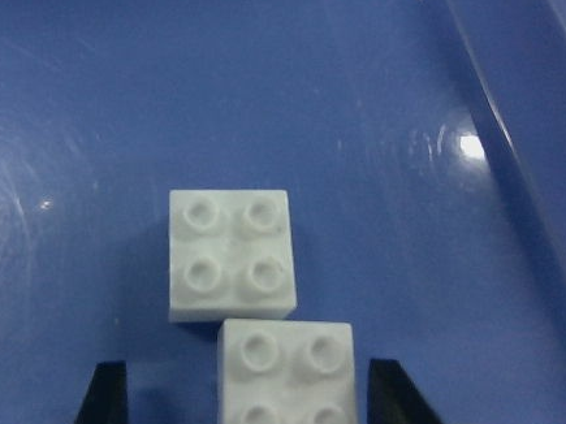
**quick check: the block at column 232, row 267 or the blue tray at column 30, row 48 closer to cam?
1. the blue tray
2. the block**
2

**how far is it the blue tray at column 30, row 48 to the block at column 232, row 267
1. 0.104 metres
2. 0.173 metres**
1

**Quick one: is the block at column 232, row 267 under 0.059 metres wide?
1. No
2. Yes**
2

